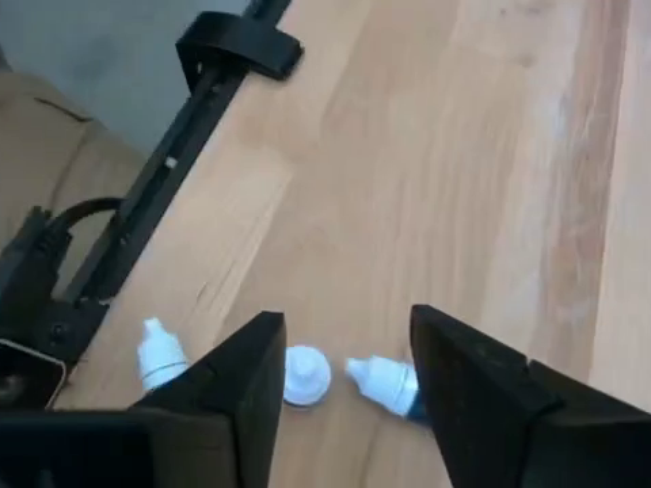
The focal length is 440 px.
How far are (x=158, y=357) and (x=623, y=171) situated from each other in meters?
0.220

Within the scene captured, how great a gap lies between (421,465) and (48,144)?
1.438 feet

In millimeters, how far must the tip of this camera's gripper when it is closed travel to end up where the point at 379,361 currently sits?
49

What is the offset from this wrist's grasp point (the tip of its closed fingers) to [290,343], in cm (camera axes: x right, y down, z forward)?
(-1.9, 1.9, 5.7)

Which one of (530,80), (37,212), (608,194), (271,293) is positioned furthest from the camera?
(530,80)

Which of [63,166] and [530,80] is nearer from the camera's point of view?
[530,80]

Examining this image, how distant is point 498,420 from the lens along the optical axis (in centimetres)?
6.8

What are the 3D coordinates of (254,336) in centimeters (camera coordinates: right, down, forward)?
(-1.4, 1.8, 8.5)

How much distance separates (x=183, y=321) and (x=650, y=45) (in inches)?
11.19

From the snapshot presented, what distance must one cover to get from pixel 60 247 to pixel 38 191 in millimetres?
284

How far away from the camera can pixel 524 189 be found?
203mm

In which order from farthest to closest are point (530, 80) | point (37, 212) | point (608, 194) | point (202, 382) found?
point (530, 80), point (608, 194), point (37, 212), point (202, 382)

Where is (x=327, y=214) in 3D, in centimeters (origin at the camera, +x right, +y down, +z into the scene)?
(0.1, -1.3, 19.0)

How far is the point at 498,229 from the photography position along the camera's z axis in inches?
7.63

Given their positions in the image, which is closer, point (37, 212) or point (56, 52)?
point (37, 212)

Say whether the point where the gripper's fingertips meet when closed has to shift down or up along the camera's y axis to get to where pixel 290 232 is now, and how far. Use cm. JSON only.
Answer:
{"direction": "up", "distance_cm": 2.4}

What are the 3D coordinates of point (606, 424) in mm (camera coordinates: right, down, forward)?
(30, 19, 47)

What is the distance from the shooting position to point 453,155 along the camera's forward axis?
8.20 inches

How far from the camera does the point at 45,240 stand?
5.64 inches

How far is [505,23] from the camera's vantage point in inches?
9.74

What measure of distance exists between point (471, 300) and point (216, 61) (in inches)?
6.59

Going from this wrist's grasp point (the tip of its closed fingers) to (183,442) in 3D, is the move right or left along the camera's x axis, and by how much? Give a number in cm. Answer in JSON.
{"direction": "left", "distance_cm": 2.0}

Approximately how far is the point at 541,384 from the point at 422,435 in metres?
0.101

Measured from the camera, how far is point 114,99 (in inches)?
43.10

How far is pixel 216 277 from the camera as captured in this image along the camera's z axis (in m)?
0.175

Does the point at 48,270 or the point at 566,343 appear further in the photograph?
the point at 566,343

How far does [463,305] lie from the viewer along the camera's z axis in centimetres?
17.8
